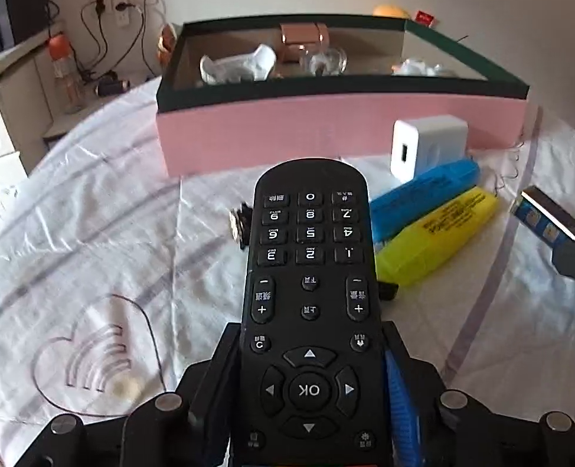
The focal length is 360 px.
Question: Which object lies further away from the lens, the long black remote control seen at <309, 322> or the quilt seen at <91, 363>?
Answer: The quilt.

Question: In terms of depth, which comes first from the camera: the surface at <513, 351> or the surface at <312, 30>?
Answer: The surface at <513, 351>.

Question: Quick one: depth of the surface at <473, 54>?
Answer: Around 28.4 centimeters.

